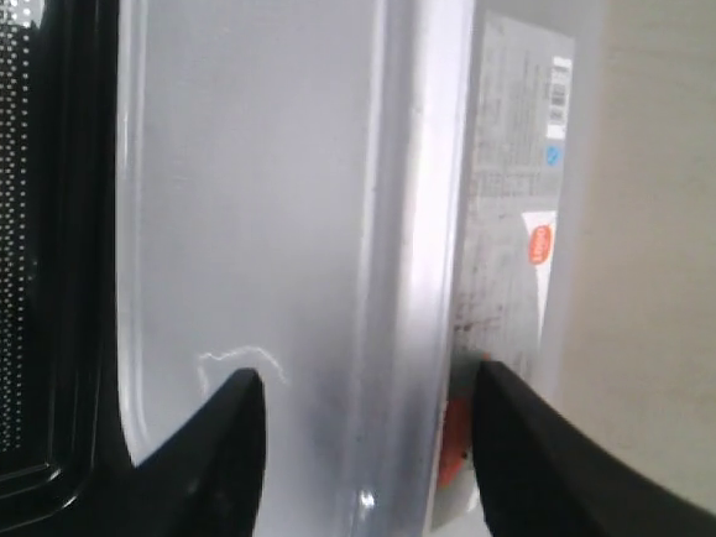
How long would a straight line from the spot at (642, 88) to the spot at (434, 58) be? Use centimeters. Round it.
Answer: Approximately 6 centimeters.
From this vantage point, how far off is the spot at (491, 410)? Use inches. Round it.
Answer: That's 4 inches.
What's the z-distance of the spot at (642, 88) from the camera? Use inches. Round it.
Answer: The spot at (642, 88) sits about 5 inches away.
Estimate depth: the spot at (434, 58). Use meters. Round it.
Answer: Roughly 0.09 meters from the viewpoint.
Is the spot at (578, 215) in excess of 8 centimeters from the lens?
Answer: yep
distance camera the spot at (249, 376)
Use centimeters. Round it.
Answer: About 11 centimeters.
